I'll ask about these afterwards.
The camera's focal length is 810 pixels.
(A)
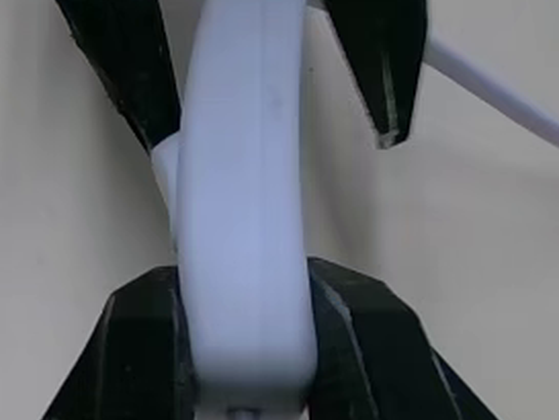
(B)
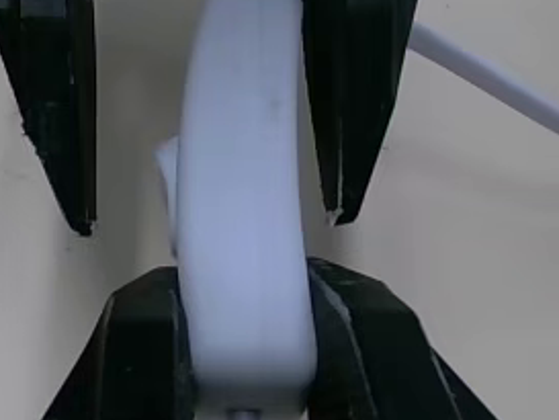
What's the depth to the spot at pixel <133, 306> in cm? 7.8 centimeters
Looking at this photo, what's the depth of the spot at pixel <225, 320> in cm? 8.0 centimeters
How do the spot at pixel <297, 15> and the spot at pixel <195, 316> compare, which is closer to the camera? The spot at pixel <195, 316>
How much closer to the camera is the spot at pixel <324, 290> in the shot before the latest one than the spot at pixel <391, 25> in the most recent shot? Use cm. 2.7 centimeters
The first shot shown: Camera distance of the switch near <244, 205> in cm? 8.7 centimeters
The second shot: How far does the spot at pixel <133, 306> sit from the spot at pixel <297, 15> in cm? 4.3 centimeters
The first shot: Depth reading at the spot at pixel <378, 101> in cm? 13.1 centimeters
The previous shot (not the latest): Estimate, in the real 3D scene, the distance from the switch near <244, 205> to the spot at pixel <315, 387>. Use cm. 2.0 centimeters
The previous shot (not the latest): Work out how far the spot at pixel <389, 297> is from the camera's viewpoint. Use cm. 8.3 centimeters
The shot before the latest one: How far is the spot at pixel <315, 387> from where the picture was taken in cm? 8.1 centimeters
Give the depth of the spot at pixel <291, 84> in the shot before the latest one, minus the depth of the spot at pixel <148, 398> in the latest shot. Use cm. 2.8 centimeters
